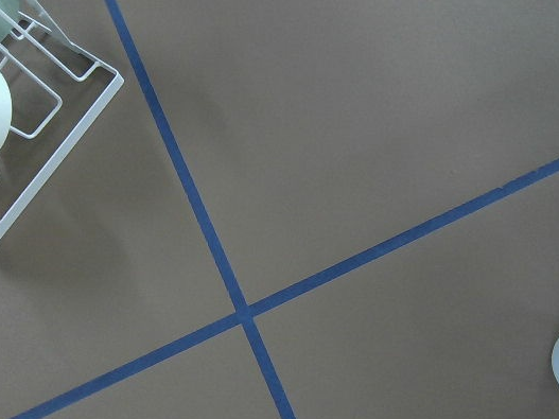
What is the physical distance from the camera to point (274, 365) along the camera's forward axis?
38.2cm

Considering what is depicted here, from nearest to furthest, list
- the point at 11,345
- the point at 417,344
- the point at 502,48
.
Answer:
the point at 417,344 < the point at 11,345 < the point at 502,48

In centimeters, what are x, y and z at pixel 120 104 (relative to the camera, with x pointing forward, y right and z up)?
(44.6, -14.2, 9.4)

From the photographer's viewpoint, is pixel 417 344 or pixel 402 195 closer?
pixel 417 344

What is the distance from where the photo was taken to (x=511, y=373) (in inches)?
14.42

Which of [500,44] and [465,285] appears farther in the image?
[500,44]

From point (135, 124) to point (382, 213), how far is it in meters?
0.229

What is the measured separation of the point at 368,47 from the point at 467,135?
11.9 cm

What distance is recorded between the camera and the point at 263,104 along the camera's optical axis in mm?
436

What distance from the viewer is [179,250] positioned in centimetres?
41.0

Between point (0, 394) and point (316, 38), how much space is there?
39.6cm

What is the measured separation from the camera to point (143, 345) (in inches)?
15.51

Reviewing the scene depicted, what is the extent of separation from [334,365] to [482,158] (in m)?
0.209

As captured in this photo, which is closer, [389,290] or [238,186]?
[389,290]

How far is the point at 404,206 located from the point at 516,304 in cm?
11.5

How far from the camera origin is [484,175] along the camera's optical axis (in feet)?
1.328

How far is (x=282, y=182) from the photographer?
0.417m

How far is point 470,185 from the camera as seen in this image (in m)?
0.404

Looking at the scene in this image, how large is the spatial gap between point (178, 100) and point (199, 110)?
2.2cm

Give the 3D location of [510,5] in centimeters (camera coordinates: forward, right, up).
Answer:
(44.2, 21.2, 18.7)

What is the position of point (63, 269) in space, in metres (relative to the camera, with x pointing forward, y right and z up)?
(0.414, -0.178, -0.050)

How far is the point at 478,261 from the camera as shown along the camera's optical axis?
38.8 centimetres

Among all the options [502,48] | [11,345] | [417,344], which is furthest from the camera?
[502,48]
